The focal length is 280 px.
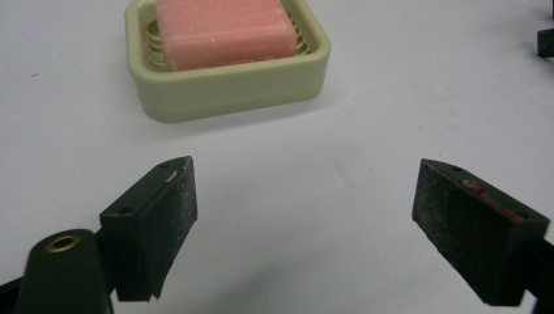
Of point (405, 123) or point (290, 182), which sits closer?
point (290, 182)

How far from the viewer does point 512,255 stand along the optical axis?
63mm

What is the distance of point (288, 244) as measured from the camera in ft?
0.47

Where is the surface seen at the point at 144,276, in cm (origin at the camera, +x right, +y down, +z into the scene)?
(-3.1, 2.8, 6.6)

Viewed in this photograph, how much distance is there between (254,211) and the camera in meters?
0.15

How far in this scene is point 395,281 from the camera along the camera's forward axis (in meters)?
0.14

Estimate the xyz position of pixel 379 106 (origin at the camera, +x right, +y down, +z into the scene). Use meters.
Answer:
(0.073, -0.036, 0.202)

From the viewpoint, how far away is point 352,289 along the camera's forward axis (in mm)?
136

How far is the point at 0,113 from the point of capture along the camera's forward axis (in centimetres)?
16.6

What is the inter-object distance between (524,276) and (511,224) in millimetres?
13

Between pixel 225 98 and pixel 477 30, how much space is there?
25.6 cm

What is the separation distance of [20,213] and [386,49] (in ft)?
0.88

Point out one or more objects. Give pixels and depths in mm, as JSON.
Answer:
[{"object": "cream soap dish", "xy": [229, 89], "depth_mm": 167}]

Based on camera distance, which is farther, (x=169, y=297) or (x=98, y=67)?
(x=98, y=67)

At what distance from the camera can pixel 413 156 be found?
7.15 inches

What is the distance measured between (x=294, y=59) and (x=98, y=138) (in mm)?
123

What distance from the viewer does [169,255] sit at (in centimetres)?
7.7

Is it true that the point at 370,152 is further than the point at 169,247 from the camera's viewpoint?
Yes
